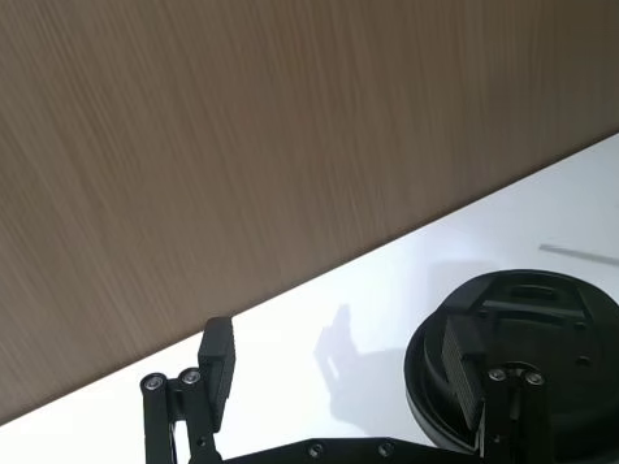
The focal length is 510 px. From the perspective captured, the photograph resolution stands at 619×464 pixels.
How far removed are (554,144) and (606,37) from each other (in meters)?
0.11

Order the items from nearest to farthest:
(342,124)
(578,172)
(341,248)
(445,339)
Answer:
1. (445,339)
2. (342,124)
3. (341,248)
4. (578,172)

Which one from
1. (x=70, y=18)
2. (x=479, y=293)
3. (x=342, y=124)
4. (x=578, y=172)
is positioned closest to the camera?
(x=479, y=293)

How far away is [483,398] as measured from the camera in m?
0.15

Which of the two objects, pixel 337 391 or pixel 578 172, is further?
pixel 578 172

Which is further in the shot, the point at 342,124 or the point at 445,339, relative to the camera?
the point at 342,124

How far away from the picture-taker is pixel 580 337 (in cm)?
17.7

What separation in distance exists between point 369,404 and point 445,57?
0.913 ft

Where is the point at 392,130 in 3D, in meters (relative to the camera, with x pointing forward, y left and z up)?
(0.418, -0.068, 0.083)

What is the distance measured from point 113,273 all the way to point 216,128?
12.6cm

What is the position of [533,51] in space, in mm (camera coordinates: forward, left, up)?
(447, -200, 161)

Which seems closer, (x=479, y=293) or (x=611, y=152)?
(x=479, y=293)

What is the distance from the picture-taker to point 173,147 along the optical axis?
350 millimetres

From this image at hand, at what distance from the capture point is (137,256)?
36.8cm

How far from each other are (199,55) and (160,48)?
0.98 inches

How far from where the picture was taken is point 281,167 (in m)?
0.39

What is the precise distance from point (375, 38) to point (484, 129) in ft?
0.47

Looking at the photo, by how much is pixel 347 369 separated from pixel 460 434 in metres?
0.17

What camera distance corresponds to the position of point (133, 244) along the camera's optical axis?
36.4 cm

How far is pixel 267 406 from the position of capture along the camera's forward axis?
0.33 meters

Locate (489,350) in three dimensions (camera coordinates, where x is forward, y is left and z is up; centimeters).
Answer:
(18.1, -6.4, -4.2)

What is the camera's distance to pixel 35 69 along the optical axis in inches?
11.81

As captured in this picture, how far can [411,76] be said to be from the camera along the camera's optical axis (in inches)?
16.02
